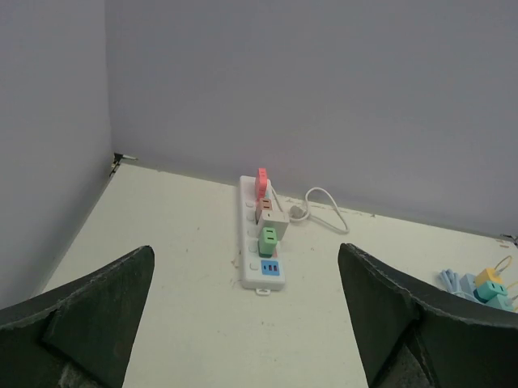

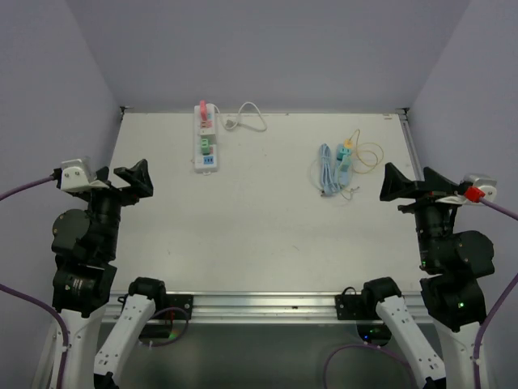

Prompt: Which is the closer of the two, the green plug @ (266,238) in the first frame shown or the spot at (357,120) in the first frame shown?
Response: The green plug @ (266,238) in the first frame shown.

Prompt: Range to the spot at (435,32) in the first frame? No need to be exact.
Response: 59 centimeters.

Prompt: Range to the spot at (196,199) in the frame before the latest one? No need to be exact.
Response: 73 centimeters.

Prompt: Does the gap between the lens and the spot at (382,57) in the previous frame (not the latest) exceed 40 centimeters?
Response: Yes.

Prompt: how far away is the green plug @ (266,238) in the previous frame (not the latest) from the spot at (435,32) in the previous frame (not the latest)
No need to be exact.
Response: 50 centimeters.

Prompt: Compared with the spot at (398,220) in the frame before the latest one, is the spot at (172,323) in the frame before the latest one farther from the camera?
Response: No.

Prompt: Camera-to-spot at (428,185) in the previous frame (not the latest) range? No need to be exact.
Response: 82 centimeters.

